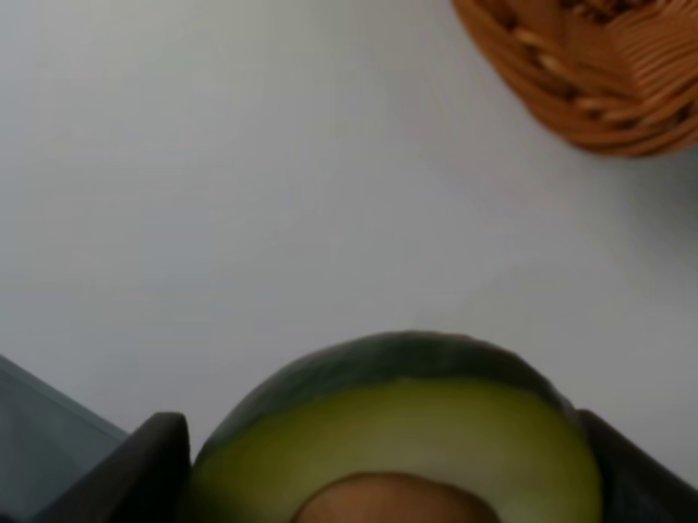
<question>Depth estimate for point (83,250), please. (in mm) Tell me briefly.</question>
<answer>Point (83,250) sits about 258 mm away.</answer>
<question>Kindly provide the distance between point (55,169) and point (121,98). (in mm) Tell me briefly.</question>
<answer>roughly 38 mm</answer>
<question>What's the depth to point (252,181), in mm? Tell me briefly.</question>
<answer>247 mm or so.</answer>
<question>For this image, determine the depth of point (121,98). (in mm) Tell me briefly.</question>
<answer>It's 241 mm away.</answer>
